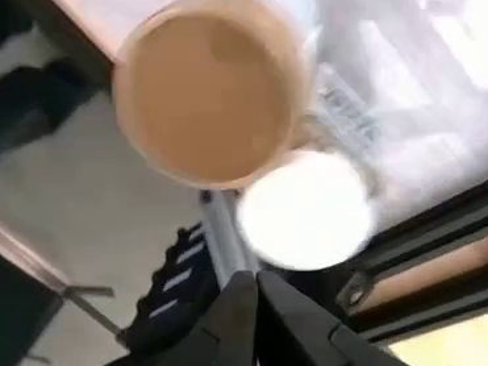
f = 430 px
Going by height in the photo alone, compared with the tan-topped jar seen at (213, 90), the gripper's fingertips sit lower.
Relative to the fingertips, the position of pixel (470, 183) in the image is higher.
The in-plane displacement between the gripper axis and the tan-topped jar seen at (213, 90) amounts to 0.011 m left and 0.046 m up.
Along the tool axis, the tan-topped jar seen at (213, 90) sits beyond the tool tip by 0.039 m.
